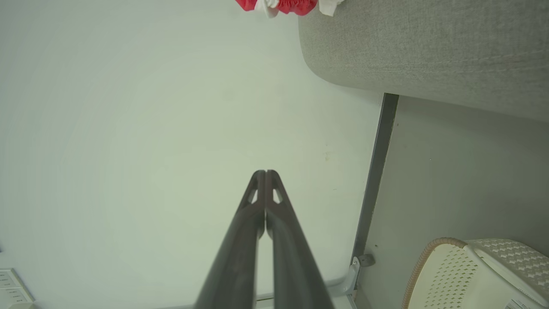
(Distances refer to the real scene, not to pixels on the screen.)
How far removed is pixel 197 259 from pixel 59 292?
54.9 centimetres

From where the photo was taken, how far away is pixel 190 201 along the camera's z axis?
0.668 m

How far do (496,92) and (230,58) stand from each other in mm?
505

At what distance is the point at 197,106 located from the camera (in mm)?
545

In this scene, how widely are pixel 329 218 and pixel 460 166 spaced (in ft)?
1.439

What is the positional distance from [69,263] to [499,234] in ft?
3.996

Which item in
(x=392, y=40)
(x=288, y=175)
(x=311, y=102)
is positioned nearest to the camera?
(x=392, y=40)

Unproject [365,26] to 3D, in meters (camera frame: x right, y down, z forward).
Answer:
(0.090, -0.146, 0.210)

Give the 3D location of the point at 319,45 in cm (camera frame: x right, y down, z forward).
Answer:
(6.9, -19.9, 33.5)

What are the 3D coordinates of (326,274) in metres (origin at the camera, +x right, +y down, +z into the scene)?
(0.228, 0.478, 0.947)

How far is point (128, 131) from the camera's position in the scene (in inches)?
21.25

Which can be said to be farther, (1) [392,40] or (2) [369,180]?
(2) [369,180]

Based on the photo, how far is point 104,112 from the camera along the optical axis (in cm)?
50.7

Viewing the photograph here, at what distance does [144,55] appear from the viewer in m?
0.471

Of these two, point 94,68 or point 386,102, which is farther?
point 386,102

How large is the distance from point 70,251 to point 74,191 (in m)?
0.255

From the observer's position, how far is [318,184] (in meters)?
0.720

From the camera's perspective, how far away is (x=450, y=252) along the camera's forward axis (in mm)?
402

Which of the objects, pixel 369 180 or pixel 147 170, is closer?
pixel 147 170

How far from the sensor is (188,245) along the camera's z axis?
0.742 meters

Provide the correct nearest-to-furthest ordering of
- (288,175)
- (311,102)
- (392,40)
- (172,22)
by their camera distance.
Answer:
(392,40)
(172,22)
(311,102)
(288,175)

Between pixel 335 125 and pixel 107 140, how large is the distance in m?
0.635

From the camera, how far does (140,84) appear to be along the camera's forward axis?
0.497m
